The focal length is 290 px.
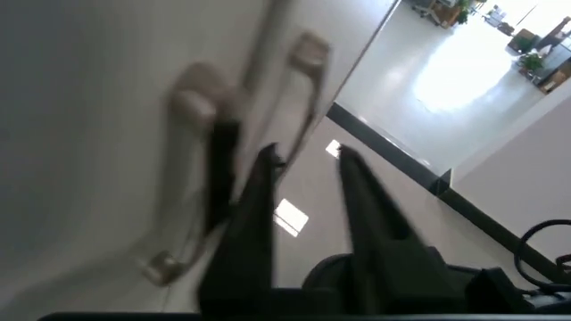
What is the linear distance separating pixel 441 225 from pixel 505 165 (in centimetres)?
33.9

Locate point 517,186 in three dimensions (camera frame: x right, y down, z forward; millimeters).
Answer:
(921, 83, 1129)

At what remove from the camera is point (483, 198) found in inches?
47.97

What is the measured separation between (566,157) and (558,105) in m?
0.18

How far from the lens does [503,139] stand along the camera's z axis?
1.13 meters

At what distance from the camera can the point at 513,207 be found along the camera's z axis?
116.2cm

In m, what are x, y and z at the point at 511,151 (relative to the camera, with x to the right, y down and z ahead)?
(0.879, -0.056, 1.106)

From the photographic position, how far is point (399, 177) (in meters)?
1.33

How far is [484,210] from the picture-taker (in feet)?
4.03

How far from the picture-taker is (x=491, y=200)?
1201 millimetres

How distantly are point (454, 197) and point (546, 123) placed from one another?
0.43 meters

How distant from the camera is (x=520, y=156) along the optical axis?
109.2cm

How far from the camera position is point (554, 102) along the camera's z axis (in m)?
1.00

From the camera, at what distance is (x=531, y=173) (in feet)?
3.56

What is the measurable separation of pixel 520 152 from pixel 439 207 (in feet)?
1.20

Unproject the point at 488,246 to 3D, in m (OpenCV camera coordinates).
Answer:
(0.855, 0.338, 1.200)

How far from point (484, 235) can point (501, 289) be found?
1.23m
